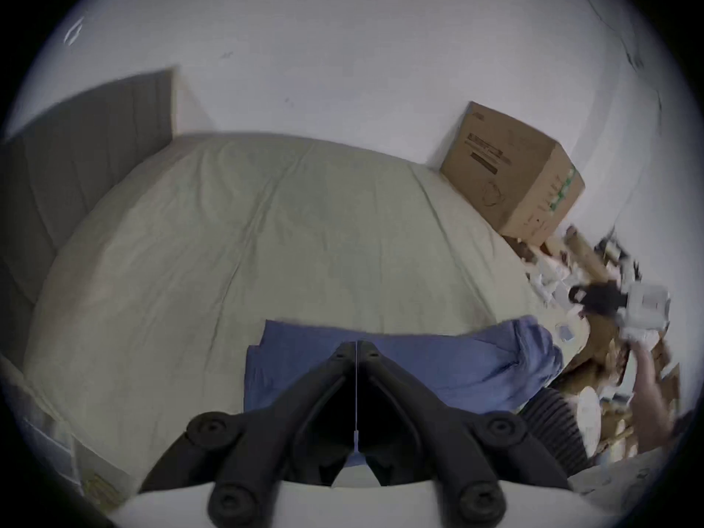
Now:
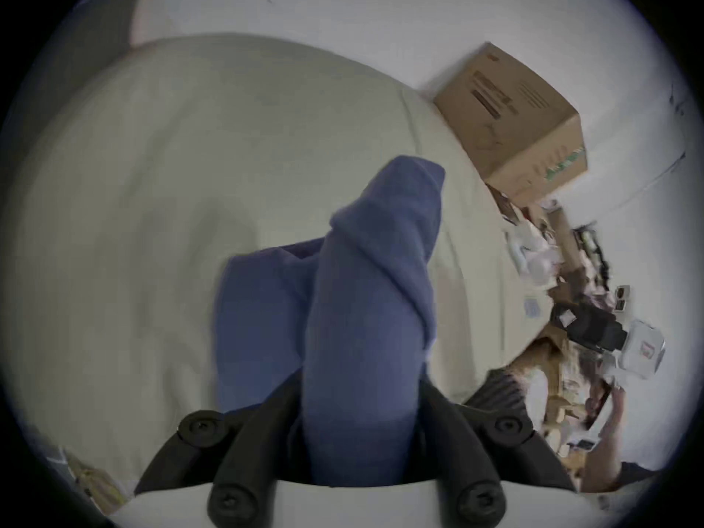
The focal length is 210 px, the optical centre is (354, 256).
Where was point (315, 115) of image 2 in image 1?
[361, 214]
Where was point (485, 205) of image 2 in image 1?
[503, 255]
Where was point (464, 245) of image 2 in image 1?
[491, 293]
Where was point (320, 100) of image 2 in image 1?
[360, 199]
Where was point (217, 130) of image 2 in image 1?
[299, 233]
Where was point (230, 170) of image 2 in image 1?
[319, 264]
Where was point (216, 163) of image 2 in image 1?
[307, 260]
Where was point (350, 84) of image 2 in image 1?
[375, 177]
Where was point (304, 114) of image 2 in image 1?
[354, 215]
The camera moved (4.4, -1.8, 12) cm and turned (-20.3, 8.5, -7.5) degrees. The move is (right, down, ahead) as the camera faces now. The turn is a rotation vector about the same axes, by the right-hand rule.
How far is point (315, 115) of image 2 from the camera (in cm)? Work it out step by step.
Match in image 1: (361, 214)
Lens distortion: too large to triangulate
Depth by eye: about 33.5 cm
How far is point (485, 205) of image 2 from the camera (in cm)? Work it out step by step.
Match in image 1: (503, 255)
Lens distortion: too large to triangulate
Depth by eye: about 61.3 cm
